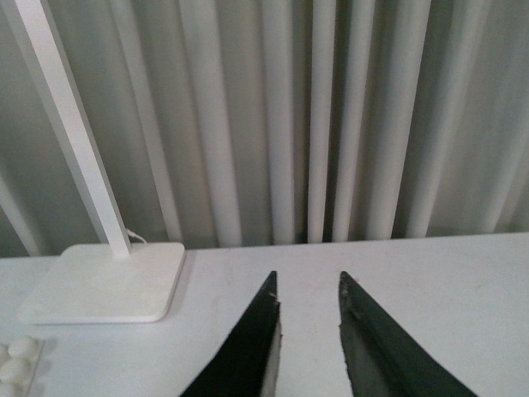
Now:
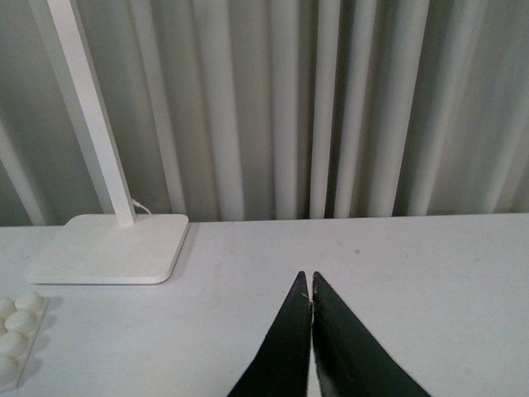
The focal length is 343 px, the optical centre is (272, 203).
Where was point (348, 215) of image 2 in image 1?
[346, 239]
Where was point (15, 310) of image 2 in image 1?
[9, 358]
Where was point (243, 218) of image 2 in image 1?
[241, 245]
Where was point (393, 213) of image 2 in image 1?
[392, 236]
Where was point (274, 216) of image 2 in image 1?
[272, 242]
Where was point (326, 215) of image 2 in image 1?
[324, 240]
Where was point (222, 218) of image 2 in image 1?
[219, 246]
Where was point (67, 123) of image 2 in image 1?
[58, 154]
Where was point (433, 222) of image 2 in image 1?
[432, 244]
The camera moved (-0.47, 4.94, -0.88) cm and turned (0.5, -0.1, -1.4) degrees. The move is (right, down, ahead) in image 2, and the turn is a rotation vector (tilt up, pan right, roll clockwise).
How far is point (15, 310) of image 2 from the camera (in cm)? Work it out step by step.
In image 1: (9, 358)
Lens distortion: small
With the camera's turn undone = (9, 358) rotated by (-0.5, 0.1, 1.4) degrees = (5, 355)
Parallax in y = 355 - 310 = 45 px
Pixels from centre = 355 - 203 = 152 px
Depth = (focal length * move down - pixels from centre * move ahead) / parallax = (343 * 4.94 - 152 * (-0.88)) / 45 = (1694.42 - (-133.76)) / 45 = 1828.18 / 45 = 40.6 cm
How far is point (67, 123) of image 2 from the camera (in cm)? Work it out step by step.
In image 1: (58, 154)
Lens distortion: small
With the camera's turn undone = (58, 154) rotated by (-0.5, 0.1, 1.4) degrees = (60, 152)
Parallax in y = 152 - 123 = 29 px
Pixels from centre = 152 - 203 = -51 px
Depth = (focal length * move down - pixels from centre * move ahead) / parallax = (343 * 4.94 - (-51) * (-0.88)) / 29 = (1694.42 - 44.88) / 29 = 1649.54 / 29 = 56.9 cm
